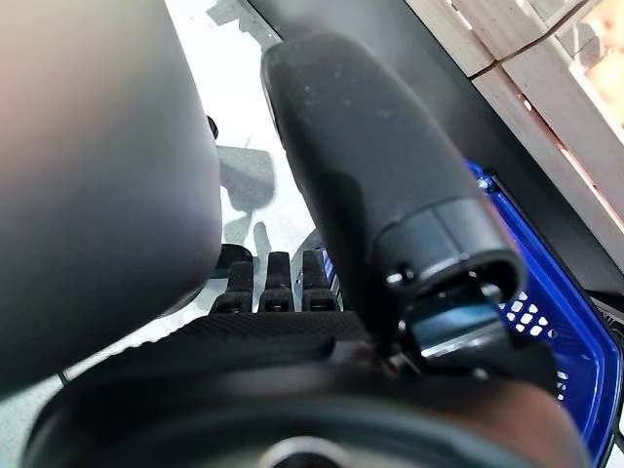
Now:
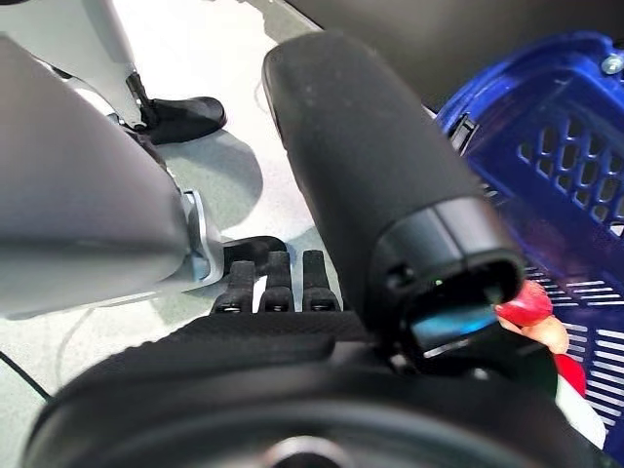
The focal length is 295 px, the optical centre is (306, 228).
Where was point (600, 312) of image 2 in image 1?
hidden
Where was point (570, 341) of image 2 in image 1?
hidden
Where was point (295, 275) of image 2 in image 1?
[256, 279]
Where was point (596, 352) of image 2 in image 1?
hidden
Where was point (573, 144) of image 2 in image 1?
hidden
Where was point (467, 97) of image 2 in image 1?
hidden
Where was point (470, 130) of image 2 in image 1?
hidden
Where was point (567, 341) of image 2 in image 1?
hidden
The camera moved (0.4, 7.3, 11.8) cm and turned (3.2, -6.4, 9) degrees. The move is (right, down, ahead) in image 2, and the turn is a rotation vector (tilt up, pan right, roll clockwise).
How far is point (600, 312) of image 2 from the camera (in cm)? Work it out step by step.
In image 1: hidden, so can't triangulate
Depth by eye: about 43.4 cm
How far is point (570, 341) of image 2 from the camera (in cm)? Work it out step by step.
In image 1: hidden, so can't triangulate
Depth by eye: about 45.2 cm
